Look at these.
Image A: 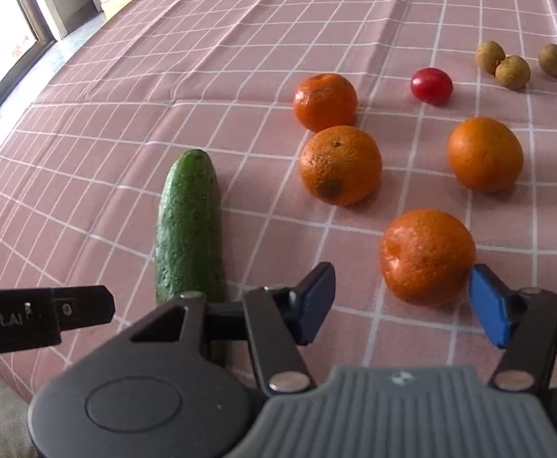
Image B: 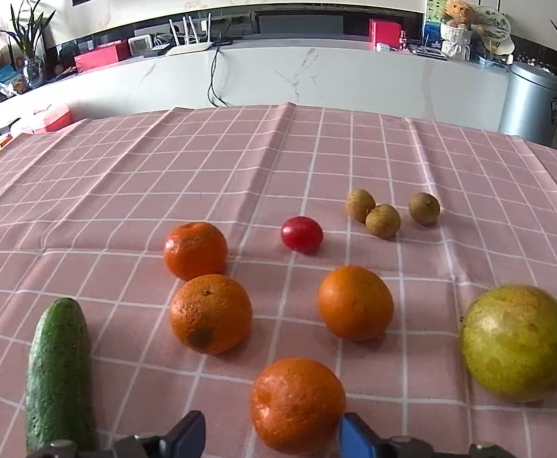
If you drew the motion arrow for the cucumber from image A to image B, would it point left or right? Left
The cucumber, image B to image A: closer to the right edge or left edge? Right edge
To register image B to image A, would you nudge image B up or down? Up
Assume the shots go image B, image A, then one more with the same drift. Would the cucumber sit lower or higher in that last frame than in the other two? Higher
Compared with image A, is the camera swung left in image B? No
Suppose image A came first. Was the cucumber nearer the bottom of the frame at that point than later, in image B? No
